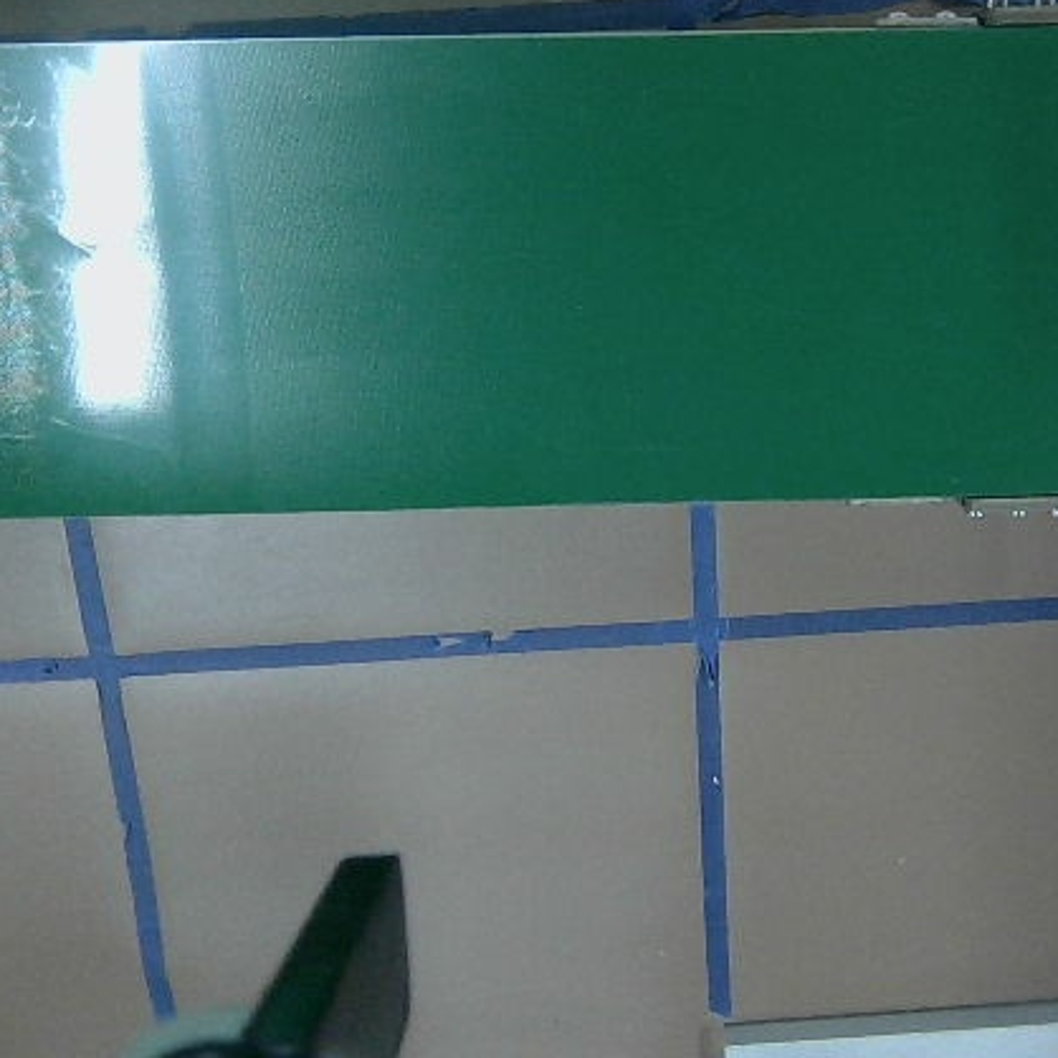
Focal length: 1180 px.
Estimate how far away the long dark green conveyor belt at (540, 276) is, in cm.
37.0
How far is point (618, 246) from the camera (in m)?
0.373
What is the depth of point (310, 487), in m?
0.387
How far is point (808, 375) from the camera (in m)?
0.384
